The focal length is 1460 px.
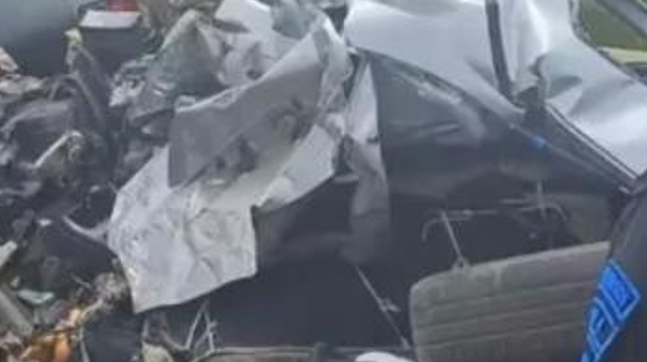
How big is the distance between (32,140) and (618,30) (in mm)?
2612

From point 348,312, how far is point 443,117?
0.66 metres

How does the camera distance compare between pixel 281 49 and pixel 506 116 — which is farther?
pixel 281 49

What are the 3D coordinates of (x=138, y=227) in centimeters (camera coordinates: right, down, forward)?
(-63, 16, 495)

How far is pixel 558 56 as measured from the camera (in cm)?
452

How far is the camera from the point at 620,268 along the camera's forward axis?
127 centimetres

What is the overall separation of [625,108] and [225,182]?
1.29 meters

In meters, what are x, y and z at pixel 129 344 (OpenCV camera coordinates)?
(-0.60, 0.51, 4.52)

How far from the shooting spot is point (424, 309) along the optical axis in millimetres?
3724

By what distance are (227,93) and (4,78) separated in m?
2.88

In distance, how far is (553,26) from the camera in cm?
473

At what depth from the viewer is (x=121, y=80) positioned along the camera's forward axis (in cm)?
643

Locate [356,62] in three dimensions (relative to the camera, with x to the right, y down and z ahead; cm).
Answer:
(10, -38, 473)

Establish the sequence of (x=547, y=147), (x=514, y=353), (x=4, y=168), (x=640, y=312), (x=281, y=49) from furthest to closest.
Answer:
(x=4, y=168), (x=281, y=49), (x=547, y=147), (x=514, y=353), (x=640, y=312)

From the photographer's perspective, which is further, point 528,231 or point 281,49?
point 281,49

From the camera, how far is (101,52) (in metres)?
6.99

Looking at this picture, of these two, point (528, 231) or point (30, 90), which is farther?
point (30, 90)

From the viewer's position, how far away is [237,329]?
14.6 ft

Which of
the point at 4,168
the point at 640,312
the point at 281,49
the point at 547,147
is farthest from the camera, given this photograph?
the point at 4,168

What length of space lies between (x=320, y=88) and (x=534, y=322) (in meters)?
1.45

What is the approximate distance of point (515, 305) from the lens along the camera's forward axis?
3582 mm

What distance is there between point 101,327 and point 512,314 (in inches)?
62.5

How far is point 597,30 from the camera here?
569 centimetres
